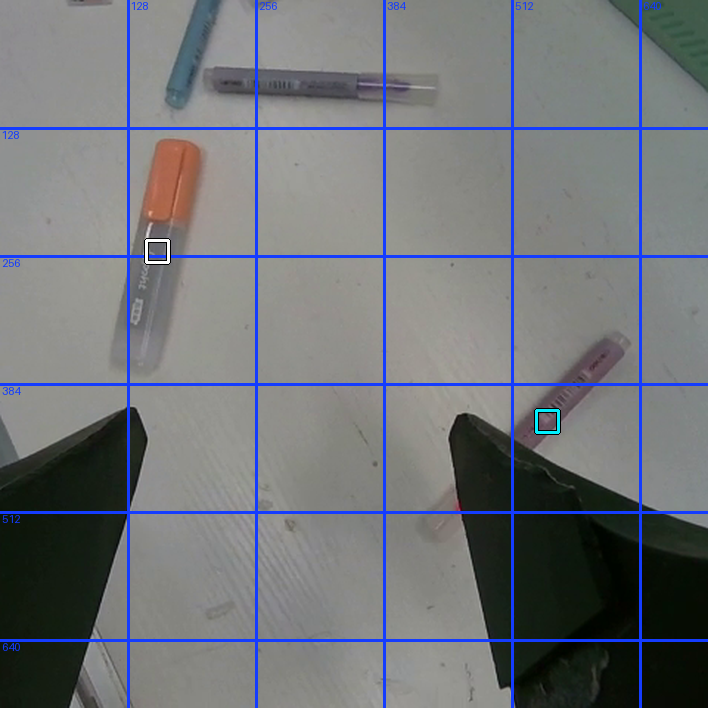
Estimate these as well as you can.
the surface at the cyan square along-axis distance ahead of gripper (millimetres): 57
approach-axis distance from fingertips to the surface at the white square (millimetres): 139
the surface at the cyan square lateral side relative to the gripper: right
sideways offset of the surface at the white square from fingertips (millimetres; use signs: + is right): -75
